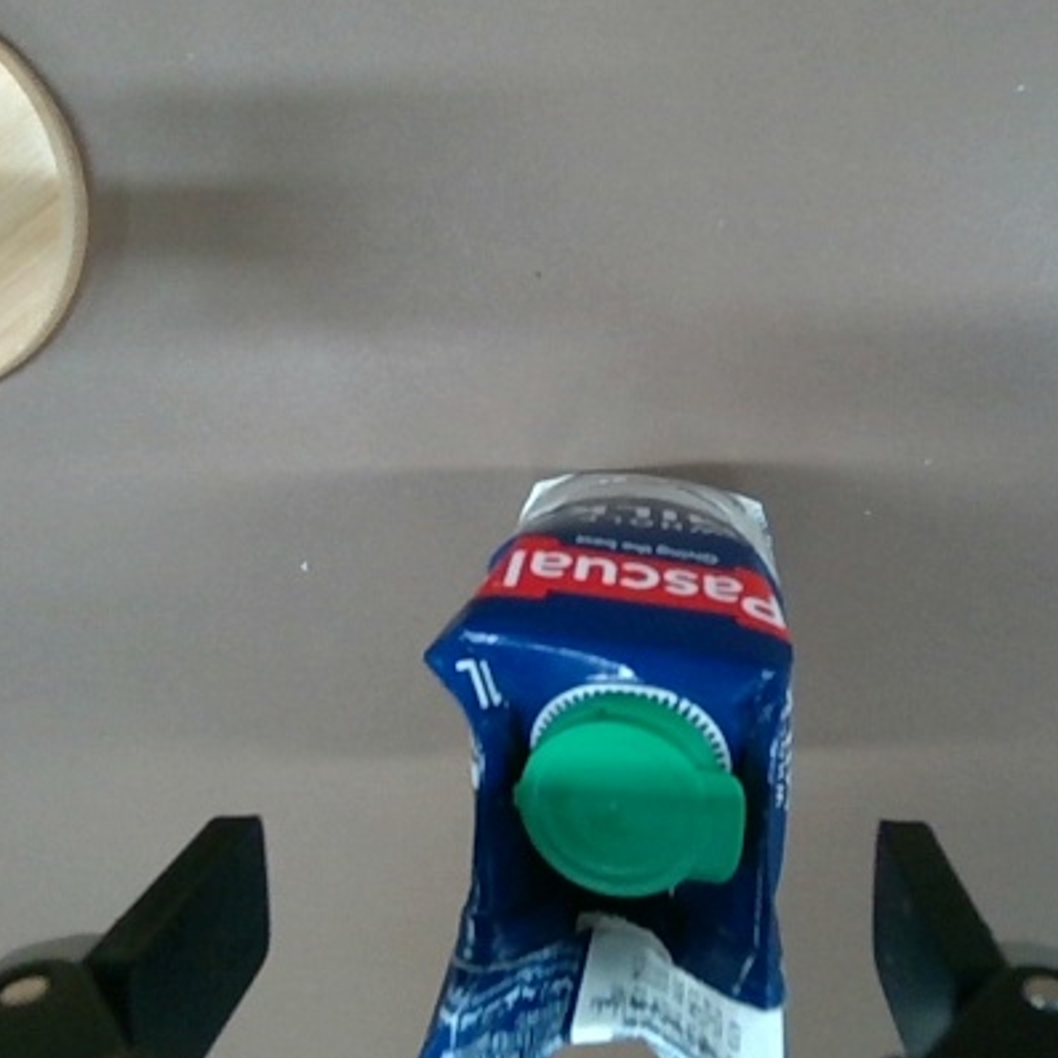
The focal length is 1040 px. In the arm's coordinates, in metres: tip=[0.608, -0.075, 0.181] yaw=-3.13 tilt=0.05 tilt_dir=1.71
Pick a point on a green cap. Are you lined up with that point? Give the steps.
Green cap: pixel (630, 800)
Spot straight below the gripper: (569, 881)
Offset right in the picture ≈ 0.009 m
Offset up in the picture ≈ 0.016 m
Picture right, in the arm's axes = (cos(yaw), sin(yaw)) = (cos(-3.13), sin(-3.13)) = (-1.000, -0.012)
Picture up, in the arm's axes = (-sin(yaw), cos(yaw)) = (0.012, -1.000)
Move = offset right · picture right + offset up · picture up = 0.009 · (-1.000, -0.012) + 0.016 · (0.012, -1.000) = (-0.009, -0.016) m
Goal = tip + move = (0.608, -0.075) + (-0.009, -0.016) = (0.599, -0.091) m
Length of the move = √((-0.009)² + (-0.016)²) = 0.018 m
Lined up (within 0.02 m)? 0.018 < 0.02, so yes
